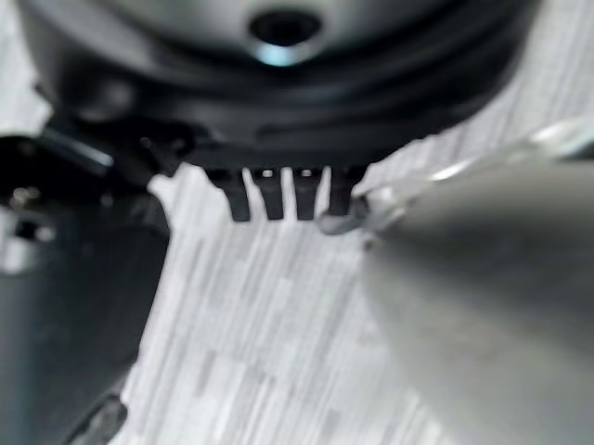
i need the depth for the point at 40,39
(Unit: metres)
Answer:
0.044
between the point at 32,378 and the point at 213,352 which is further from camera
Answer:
point at 213,352
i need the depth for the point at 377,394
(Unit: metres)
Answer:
0.605
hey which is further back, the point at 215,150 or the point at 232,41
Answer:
point at 215,150
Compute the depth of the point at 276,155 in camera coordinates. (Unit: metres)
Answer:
0.072
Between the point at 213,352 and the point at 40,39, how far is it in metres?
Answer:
0.709
